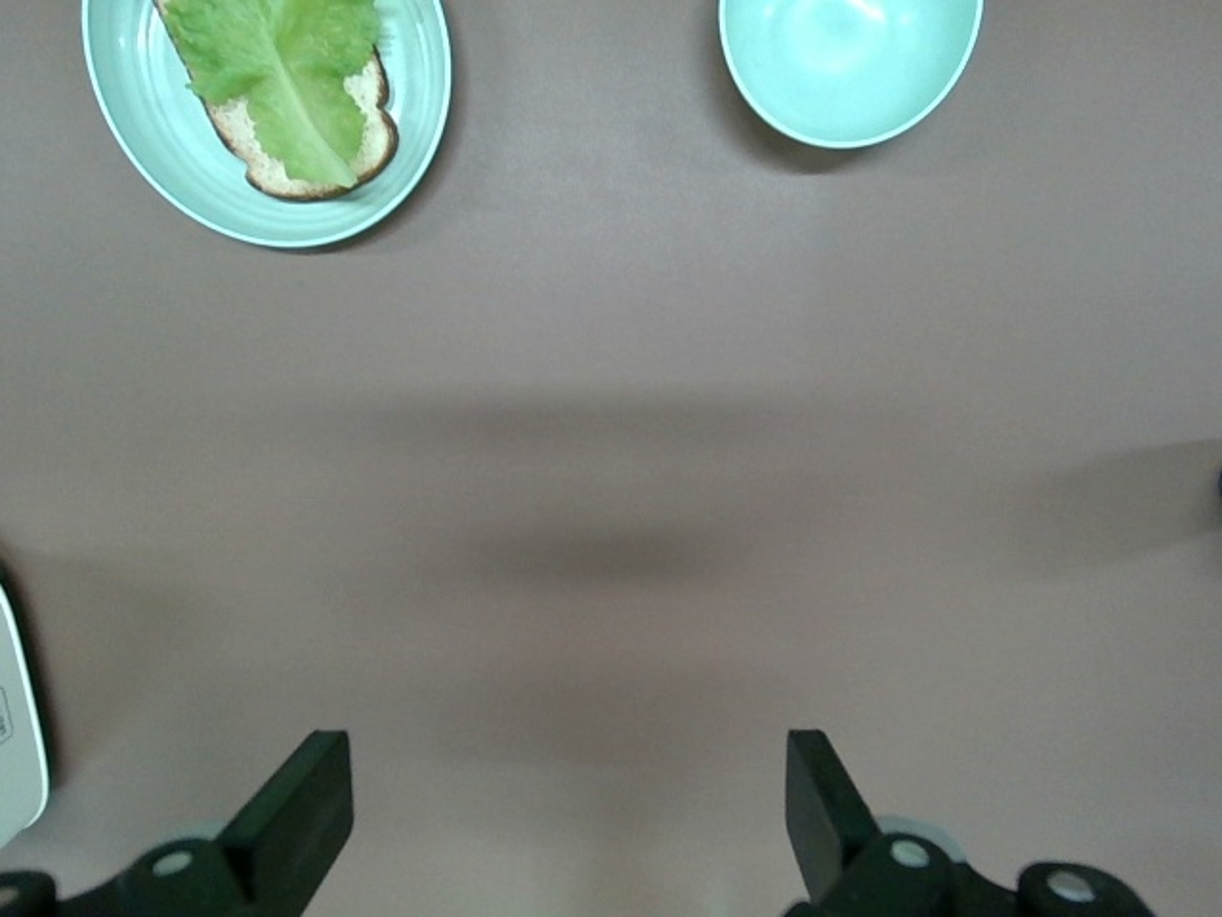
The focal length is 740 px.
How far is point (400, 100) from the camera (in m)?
0.43
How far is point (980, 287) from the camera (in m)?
0.46
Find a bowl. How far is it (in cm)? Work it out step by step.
Position in the image: (842, 75)
Edges: (732, 74), (961, 74)
Span in pixels = 961 − 732 = 229 px
Real span ≈ 11.7 cm
Depth = focal length × real span ÷ span in pixels = 740 × 11.7 ÷ 229 = 37.8 cm
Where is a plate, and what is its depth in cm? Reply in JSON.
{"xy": [159, 123], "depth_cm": 42.1}
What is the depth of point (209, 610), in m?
0.52
